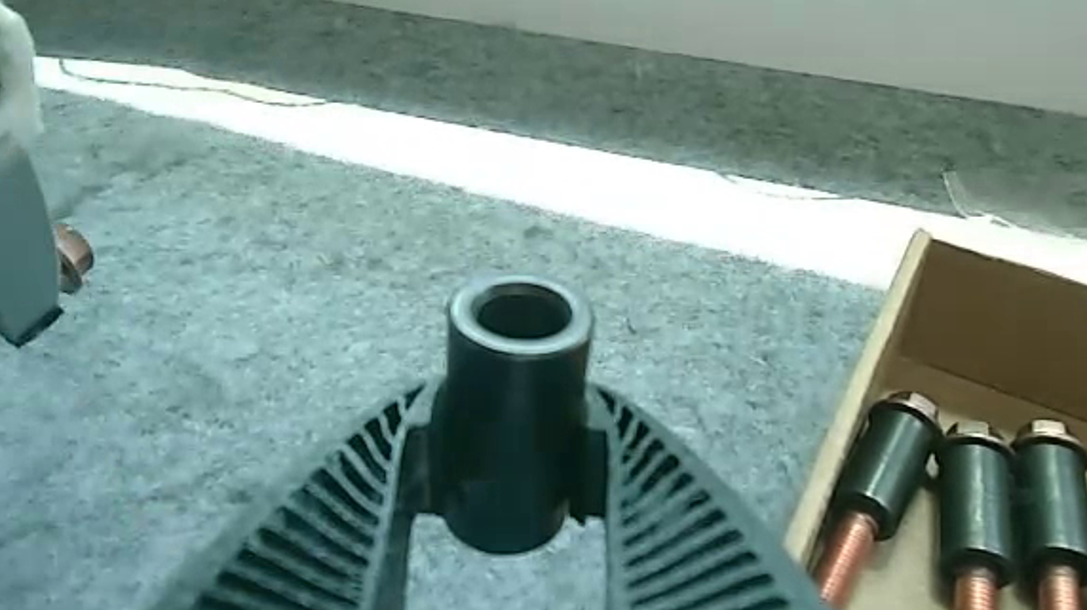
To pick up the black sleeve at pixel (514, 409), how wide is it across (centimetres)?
approx. 1.9 centimetres
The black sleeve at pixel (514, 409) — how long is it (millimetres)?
approx. 40 millimetres
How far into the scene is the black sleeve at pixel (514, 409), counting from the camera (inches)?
approx. 4.3 inches
